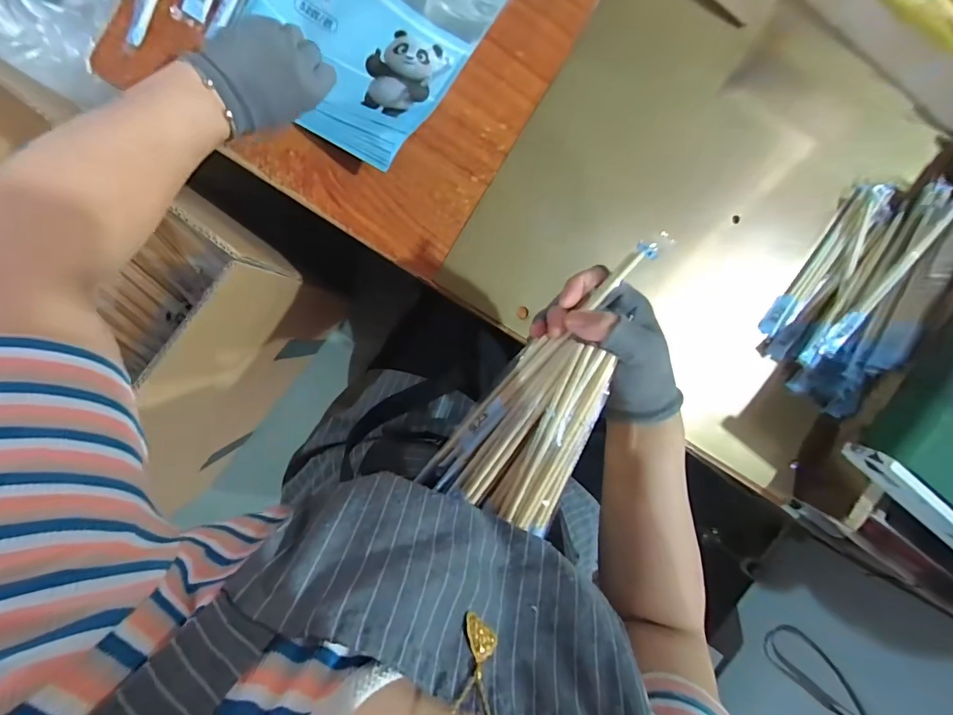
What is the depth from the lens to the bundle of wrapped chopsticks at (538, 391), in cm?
32.5
